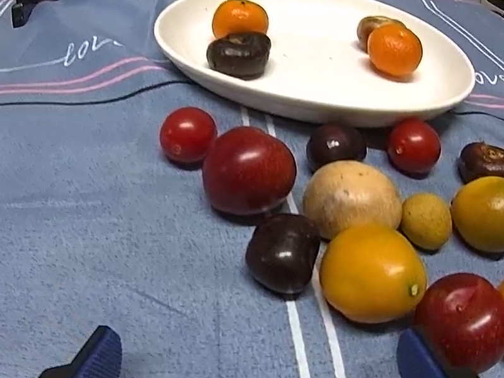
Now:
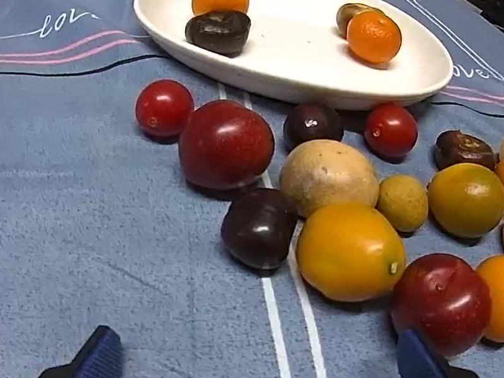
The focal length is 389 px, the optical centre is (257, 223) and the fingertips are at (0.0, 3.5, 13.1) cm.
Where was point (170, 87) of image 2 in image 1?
[193, 115]
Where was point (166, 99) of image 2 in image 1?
[189, 127]
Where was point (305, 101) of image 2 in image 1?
[327, 121]
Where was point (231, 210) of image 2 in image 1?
[255, 236]
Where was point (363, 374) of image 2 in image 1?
out of view
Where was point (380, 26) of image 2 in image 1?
[400, 39]
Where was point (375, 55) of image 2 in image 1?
[396, 68]
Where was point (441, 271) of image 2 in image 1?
[462, 291]
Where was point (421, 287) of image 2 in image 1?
[441, 308]
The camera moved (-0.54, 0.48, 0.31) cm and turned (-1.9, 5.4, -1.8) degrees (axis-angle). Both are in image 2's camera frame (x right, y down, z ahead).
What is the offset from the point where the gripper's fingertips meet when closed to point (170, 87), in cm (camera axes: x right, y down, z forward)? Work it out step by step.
In image 1: (193, 115)
Lens distortion: too large to triangulate
Estimated depth ≈ 18.5 cm
Right of the camera ≈ -4.4 cm
Down from the camera ≈ -6.9 cm
Offset = (right, down, depth) − fingertips = (-4.4, -6.9, 18.5) − (0.0, 3.5, 13.1) = (-4.4, -10.4, 5.4) cm
If I closed now, would that point be between the fingertips? no
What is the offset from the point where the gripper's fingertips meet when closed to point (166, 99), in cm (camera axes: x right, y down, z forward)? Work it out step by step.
In image 1: (189, 127)
Lens distortion: too large to triangulate
Estimated depth ≈ 18.2 cm
Right of the camera ≈ -4.5 cm
Down from the camera ≈ -6.1 cm
Offset = (right, down, depth) − fingertips = (-4.5, -6.1, 18.2) − (0.0, 3.5, 13.1) = (-4.5, -9.6, 5.1) cm
If I closed now, would that point be between the fingertips? no
